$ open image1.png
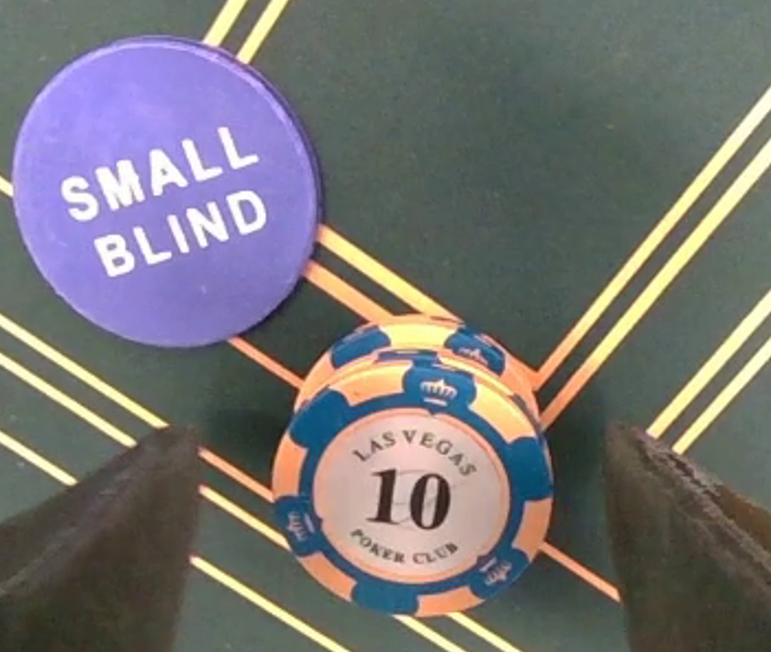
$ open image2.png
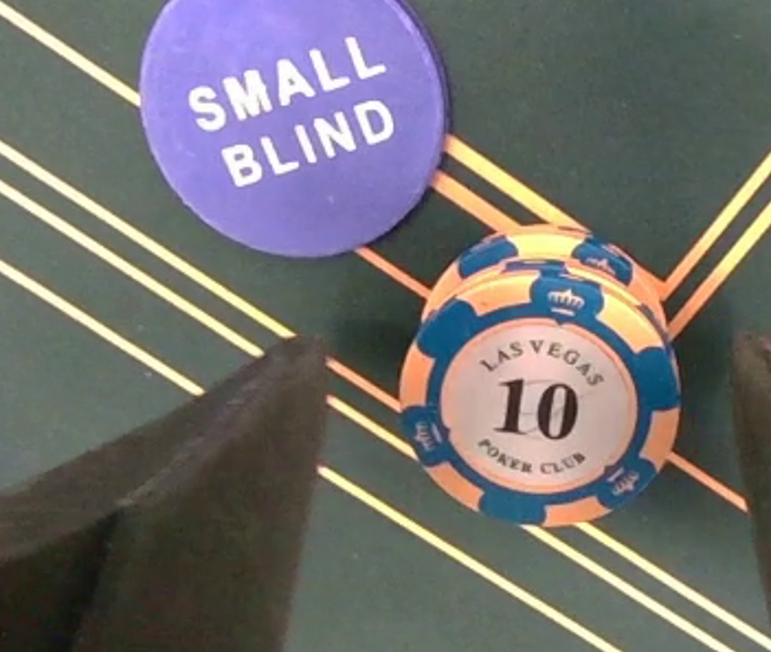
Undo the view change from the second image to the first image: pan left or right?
left
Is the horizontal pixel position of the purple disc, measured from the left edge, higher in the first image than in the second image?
no
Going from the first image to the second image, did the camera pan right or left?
left
